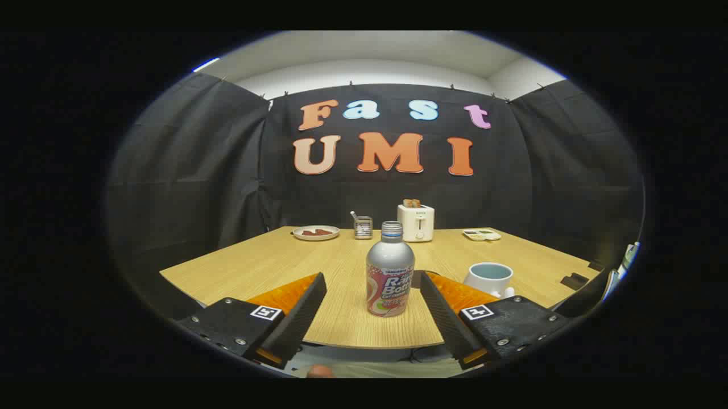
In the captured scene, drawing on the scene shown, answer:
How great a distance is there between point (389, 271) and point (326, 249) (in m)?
0.44

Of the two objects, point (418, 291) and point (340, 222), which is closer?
point (418, 291)

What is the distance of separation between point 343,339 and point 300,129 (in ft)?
3.76

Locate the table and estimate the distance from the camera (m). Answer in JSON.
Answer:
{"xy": [255, 261], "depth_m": 0.447}

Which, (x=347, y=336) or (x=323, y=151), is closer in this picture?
(x=347, y=336)

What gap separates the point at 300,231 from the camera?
834 mm

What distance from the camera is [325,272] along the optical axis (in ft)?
1.35

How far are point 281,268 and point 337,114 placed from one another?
3.128ft

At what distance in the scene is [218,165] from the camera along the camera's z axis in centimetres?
74.7

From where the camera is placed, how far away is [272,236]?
79.2 cm

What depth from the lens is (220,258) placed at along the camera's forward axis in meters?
0.43

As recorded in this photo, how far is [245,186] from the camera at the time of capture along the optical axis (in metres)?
0.95

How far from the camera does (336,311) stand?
0.841 feet

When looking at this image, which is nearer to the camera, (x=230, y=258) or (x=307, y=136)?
(x=230, y=258)

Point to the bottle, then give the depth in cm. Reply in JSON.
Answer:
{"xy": [389, 272], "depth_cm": 21.5}

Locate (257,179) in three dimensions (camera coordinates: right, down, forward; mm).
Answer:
(-695, -239, 1018)

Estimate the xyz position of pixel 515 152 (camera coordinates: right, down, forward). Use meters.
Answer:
(0.917, -0.425, 0.824)

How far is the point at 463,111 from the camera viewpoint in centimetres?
83.9

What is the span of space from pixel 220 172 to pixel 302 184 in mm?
501
